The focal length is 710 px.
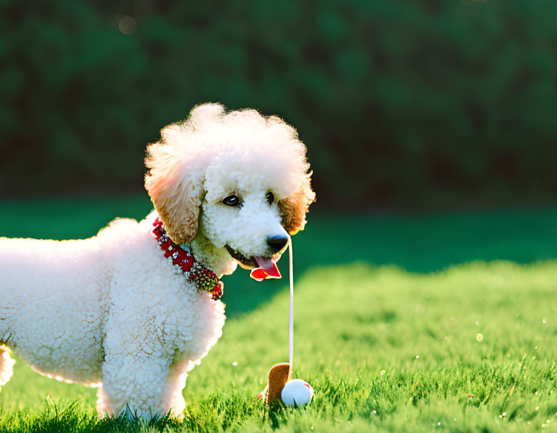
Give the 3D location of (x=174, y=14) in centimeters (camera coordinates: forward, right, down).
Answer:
(1160, -169, -327)

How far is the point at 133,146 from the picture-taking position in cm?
1152

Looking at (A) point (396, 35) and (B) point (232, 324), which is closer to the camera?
(B) point (232, 324)

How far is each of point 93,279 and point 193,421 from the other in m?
0.77

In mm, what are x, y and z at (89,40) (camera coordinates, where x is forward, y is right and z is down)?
(11271, -3006, -2793)

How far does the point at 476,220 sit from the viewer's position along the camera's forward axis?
10868 mm

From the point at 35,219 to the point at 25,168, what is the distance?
248cm

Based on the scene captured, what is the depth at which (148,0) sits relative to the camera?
1167 cm

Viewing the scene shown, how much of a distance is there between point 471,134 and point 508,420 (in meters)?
8.97

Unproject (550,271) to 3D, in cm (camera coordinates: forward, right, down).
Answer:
(700, 258, 53)

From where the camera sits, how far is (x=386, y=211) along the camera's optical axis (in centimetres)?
1208

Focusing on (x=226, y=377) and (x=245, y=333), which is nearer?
(x=226, y=377)

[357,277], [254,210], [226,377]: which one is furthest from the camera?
[357,277]

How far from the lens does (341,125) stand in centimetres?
1128

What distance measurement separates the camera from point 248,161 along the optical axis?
2832mm

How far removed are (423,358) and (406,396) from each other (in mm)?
958

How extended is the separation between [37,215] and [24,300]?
24.9 ft

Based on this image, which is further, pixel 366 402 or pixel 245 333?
pixel 245 333

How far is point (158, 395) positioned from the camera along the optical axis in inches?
118

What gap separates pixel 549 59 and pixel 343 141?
3.35 meters

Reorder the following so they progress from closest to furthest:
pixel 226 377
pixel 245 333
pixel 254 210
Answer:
pixel 254 210 < pixel 226 377 < pixel 245 333

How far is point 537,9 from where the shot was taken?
448 inches

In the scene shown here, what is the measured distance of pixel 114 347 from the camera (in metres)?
2.92
